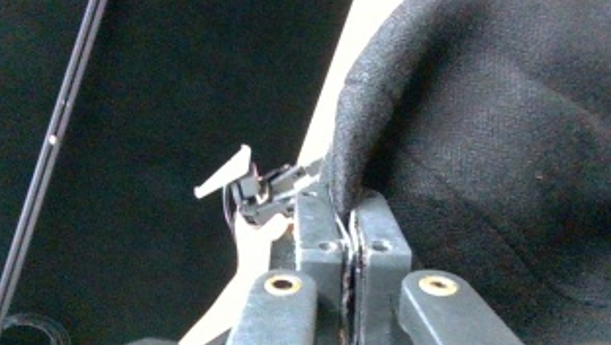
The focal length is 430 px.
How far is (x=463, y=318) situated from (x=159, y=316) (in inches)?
61.21

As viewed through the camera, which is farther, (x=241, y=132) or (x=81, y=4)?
(x=241, y=132)

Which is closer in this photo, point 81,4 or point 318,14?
point 81,4

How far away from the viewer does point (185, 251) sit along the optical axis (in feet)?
4.70

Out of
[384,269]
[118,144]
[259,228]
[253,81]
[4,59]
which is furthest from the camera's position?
[253,81]

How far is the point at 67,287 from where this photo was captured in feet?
4.25

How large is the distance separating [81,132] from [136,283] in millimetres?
517

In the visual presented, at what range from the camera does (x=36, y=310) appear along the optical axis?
1.27 meters

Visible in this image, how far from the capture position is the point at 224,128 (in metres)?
1.40

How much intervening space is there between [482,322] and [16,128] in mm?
1355

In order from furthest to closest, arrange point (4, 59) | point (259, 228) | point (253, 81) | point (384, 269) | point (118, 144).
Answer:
point (253, 81)
point (118, 144)
point (4, 59)
point (259, 228)
point (384, 269)

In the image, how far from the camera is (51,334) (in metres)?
1.29

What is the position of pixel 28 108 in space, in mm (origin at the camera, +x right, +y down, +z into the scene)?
(-751, -172, 1142)

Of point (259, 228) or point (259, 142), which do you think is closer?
point (259, 228)

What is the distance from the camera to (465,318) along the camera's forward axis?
6.4 cm

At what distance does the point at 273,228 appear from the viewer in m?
0.54

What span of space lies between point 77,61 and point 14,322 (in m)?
0.79

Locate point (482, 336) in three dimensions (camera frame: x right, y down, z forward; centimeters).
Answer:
(2.5, 2.3, 6.0)

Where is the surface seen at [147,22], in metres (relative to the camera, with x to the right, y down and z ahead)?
(-0.457, -0.433, 1.239)

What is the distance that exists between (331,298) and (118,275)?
1446mm

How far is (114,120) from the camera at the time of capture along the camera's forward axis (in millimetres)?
1252

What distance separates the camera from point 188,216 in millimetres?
1414

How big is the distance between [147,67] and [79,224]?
1.696 ft
